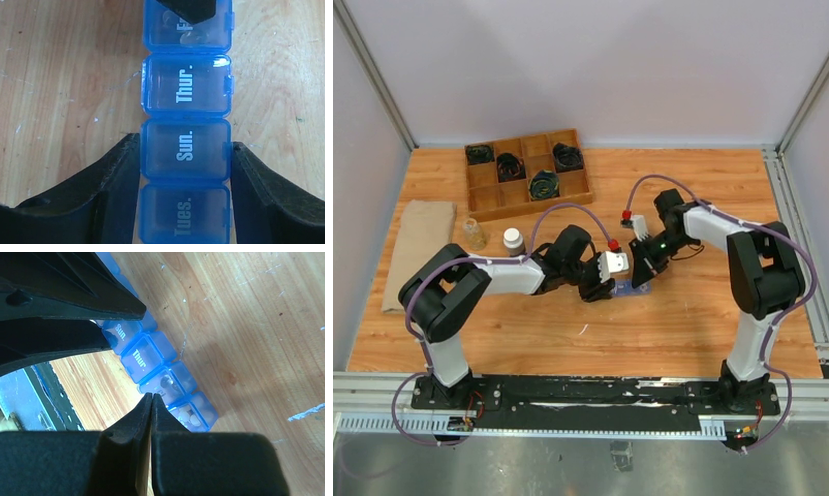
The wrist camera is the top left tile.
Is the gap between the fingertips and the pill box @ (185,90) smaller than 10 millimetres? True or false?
false
